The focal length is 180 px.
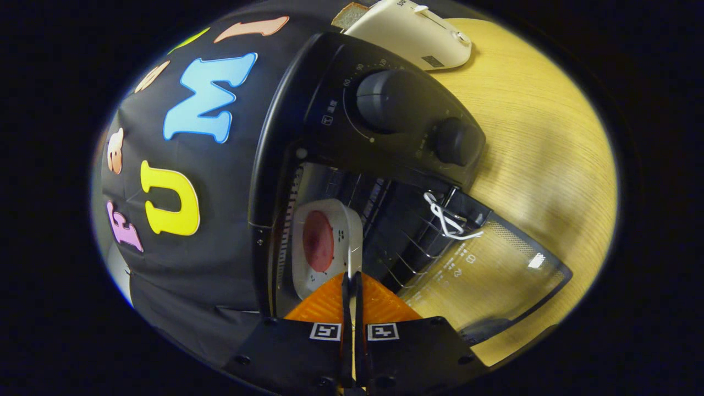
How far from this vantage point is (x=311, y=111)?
0.066m

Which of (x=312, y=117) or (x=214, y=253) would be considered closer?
(x=312, y=117)

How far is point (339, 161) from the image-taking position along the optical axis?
3.31 inches

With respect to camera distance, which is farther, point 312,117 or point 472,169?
point 472,169

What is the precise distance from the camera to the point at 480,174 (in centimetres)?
15.6

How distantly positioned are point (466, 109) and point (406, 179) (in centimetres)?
8.5

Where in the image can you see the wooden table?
(550, 138)

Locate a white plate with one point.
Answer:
(347, 220)

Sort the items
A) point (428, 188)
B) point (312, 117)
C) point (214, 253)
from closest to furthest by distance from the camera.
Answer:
point (312, 117), point (428, 188), point (214, 253)

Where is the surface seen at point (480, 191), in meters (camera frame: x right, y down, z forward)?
(0.131, -0.012, 0.155)

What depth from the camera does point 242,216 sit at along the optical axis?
502 mm

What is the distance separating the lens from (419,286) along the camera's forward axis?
192 mm

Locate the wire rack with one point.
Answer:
(406, 242)

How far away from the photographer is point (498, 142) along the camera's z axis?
0.444 feet

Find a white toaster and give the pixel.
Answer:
[413,33]

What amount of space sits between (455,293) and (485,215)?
0.363 feet

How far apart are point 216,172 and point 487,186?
0.639m

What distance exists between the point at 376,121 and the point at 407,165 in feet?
0.128

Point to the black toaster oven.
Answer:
(308, 99)

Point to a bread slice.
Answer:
[350,14]

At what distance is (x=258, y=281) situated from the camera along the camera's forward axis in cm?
10.7

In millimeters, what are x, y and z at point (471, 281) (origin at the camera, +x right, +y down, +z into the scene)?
(120, 97, 138)

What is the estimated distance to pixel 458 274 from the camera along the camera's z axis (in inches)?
6.06
